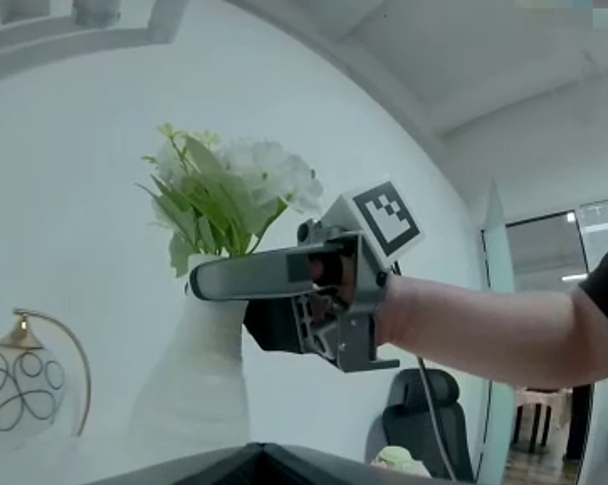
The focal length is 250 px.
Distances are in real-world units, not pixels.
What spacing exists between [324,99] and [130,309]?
1.083 metres

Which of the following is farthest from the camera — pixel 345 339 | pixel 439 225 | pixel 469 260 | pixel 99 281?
pixel 469 260

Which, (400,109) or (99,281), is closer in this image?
(99,281)

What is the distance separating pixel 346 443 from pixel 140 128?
3.432 feet

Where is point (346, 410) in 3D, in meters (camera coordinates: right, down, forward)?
(0.151, 0.501, 0.668)

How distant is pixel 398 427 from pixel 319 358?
0.440 metres

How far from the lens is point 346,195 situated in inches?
8.08

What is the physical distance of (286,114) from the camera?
0.872 metres

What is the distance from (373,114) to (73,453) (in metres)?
1.716

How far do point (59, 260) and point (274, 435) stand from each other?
0.609 meters

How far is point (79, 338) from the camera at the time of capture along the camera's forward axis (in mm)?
311

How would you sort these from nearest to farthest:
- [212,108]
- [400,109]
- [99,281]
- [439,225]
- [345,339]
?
[345,339] → [99,281] → [212,108] → [439,225] → [400,109]

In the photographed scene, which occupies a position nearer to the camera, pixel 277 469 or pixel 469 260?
pixel 277 469

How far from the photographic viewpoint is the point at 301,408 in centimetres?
56.4

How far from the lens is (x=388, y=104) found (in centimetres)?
194.3

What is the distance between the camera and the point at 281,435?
0.500 meters

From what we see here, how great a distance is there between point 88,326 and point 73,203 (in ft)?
0.793

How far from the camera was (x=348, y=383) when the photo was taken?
2.302ft

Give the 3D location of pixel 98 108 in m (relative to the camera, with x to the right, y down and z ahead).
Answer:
(-0.442, -0.346, 0.470)

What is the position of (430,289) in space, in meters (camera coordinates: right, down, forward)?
(0.135, 0.044, 0.260)

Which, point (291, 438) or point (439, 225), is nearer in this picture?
point (291, 438)

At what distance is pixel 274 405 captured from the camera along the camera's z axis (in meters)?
0.517

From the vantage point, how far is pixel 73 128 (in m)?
0.420
